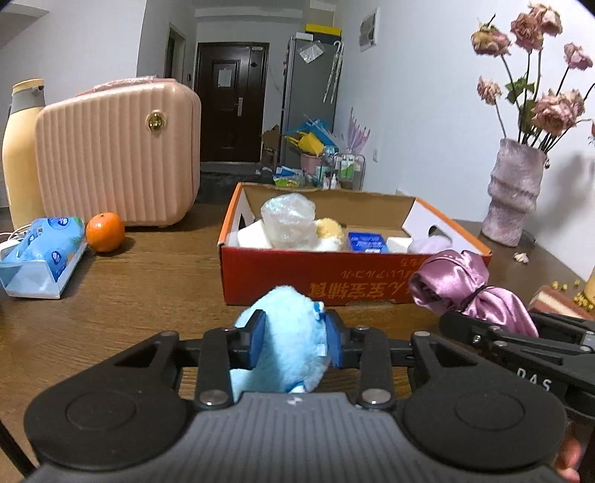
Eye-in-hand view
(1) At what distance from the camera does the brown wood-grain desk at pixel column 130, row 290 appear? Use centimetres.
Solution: 28.1
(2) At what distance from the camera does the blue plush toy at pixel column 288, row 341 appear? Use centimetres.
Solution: 13.0
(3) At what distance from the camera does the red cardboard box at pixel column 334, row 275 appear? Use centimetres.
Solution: 27.3
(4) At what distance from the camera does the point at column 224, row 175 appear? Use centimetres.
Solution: 120.0
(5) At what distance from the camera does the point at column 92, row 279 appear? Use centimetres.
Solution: 28.5
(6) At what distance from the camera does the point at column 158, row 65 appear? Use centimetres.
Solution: 230.0
